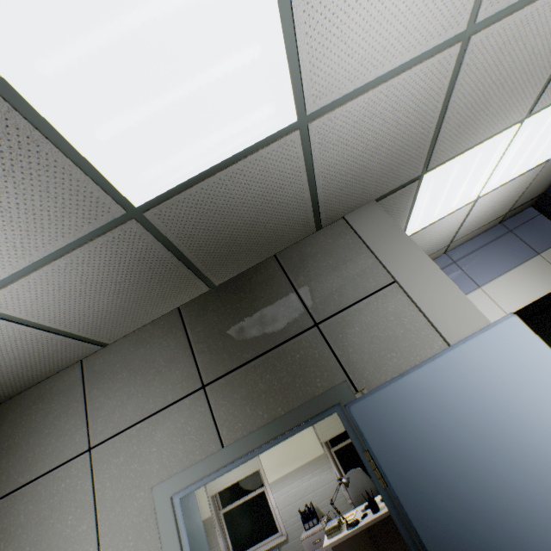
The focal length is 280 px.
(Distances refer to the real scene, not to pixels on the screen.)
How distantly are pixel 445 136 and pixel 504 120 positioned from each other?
641 mm

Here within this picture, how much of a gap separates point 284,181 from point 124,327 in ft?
5.48

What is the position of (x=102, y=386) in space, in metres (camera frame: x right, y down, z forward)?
(-1.36, 0.86, 2.15)

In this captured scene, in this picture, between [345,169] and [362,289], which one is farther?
[362,289]

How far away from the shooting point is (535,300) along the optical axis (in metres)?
3.75

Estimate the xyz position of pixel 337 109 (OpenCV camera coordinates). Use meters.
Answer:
(0.33, -0.89, 1.48)

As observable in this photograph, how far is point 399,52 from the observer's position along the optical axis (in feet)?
4.53

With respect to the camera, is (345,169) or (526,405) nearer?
(526,405)

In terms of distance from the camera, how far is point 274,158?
1551 millimetres

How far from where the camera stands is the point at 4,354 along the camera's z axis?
6.02 ft

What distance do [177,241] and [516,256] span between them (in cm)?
481

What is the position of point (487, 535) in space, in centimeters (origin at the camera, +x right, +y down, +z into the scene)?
(96, 118, 125)

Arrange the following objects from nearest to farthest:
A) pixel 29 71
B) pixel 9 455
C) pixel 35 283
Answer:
pixel 29 71
pixel 35 283
pixel 9 455

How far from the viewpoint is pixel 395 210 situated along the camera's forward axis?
8.54 feet

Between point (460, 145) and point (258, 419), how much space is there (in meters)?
2.59

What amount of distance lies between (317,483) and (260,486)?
1.27 metres

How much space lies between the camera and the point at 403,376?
159 centimetres

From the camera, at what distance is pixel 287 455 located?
19.5ft

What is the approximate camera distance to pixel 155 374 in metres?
2.10

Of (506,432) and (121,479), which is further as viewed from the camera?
(121,479)

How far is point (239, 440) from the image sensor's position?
1736 millimetres

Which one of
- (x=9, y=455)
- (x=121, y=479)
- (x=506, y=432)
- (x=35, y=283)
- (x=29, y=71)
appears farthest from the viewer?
(x=9, y=455)

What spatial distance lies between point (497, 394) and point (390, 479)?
71 cm
